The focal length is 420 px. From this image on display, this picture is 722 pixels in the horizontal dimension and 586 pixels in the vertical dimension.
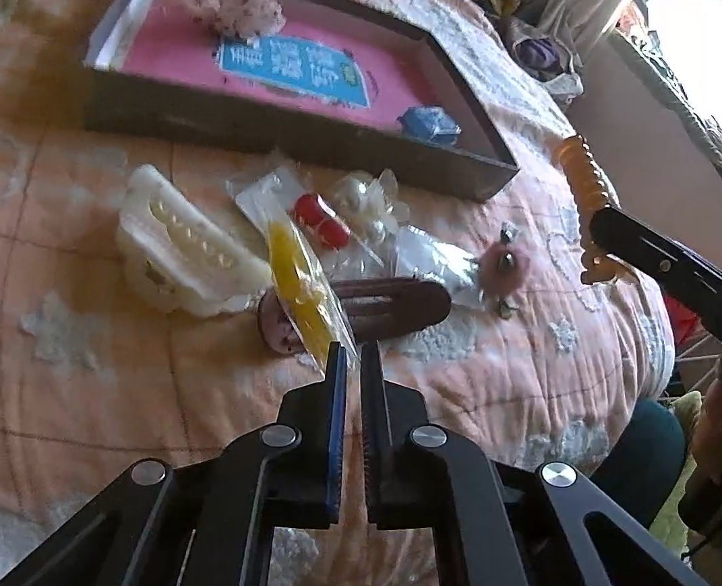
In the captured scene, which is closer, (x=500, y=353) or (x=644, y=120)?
(x=500, y=353)

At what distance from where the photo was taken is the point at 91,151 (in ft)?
0.56

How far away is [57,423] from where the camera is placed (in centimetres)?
12.1

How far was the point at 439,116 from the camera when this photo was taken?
0.984 ft

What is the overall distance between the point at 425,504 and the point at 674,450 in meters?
0.40

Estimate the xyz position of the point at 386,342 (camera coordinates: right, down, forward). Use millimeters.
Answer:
(14, 26, 219)

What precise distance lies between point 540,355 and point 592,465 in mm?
126

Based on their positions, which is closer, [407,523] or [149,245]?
[407,523]

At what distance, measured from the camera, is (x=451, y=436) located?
3.19 inches

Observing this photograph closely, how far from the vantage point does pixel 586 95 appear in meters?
1.55

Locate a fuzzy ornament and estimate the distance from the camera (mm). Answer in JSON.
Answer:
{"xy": [503, 269], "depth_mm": 264}

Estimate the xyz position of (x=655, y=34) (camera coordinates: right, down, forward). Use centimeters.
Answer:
(157.1, -130.0, 144.3)

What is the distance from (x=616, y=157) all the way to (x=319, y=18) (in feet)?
5.49

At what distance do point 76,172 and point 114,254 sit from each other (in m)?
0.05

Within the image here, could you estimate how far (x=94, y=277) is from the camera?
0.15 metres

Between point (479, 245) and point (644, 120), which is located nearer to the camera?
point (479, 245)

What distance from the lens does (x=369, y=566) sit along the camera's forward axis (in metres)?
0.18

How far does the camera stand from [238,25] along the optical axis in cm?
25.2
